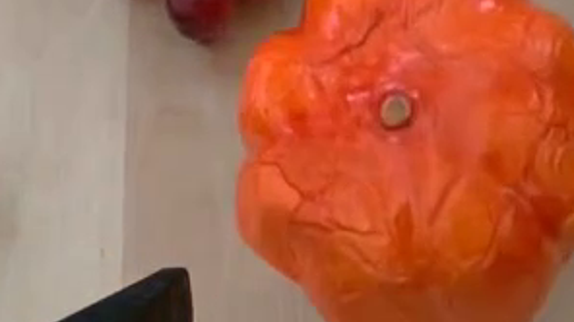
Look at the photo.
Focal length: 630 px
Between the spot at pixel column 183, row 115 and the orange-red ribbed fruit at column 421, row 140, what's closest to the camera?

the orange-red ribbed fruit at column 421, row 140

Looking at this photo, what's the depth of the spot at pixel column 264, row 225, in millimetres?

119 mm

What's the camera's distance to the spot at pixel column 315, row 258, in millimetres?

110 mm

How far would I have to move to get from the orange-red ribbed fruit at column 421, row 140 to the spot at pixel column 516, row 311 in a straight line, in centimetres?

3.5 cm

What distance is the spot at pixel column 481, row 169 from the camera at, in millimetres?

101 mm

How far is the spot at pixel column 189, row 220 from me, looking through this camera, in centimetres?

17.1 cm

